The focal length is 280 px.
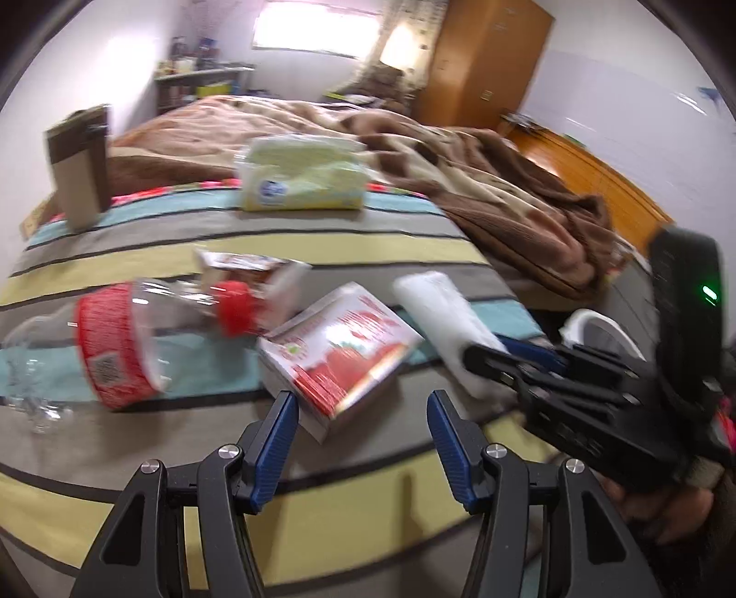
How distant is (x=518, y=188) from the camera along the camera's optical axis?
0.785m

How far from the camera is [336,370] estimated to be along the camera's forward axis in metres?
0.123

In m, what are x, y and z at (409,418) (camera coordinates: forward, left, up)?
(0.154, -0.025, -0.055)

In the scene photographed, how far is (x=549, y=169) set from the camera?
1.251 m

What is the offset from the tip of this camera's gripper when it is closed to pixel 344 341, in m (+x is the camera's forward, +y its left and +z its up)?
(0.004, 0.010, 0.026)

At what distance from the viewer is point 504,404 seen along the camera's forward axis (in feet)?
0.576

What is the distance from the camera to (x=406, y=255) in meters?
0.260

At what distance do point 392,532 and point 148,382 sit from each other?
0.434 feet

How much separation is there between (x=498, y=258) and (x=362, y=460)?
50.3cm

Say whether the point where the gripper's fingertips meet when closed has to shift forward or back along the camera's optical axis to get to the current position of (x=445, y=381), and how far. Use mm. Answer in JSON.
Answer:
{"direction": "forward", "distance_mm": 46}

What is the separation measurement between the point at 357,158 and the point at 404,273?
147 millimetres

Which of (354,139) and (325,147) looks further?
(354,139)

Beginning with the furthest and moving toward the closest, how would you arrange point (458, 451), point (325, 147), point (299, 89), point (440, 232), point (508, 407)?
point (299, 89), point (440, 232), point (325, 147), point (508, 407), point (458, 451)

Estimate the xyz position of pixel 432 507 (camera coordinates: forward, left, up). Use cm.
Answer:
(12.1, -3.5, -9.5)

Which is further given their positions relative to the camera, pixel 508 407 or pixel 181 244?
pixel 181 244

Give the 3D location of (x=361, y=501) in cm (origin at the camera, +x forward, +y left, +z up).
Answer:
(11.7, 0.2, -8.6)

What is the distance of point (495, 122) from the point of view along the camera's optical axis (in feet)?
4.904

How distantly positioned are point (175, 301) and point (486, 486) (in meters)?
0.148

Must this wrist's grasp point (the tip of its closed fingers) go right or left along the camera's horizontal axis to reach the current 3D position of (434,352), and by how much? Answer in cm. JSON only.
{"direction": "right", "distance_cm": 4.7}

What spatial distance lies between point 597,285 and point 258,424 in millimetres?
916

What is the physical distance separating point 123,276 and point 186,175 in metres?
0.289

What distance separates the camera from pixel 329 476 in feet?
0.401

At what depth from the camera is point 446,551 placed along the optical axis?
0.105 m

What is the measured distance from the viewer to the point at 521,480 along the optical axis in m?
0.061

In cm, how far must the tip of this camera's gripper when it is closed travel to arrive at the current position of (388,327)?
3.8

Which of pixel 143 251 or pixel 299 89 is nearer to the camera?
pixel 143 251

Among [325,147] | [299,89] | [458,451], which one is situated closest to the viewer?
[458,451]
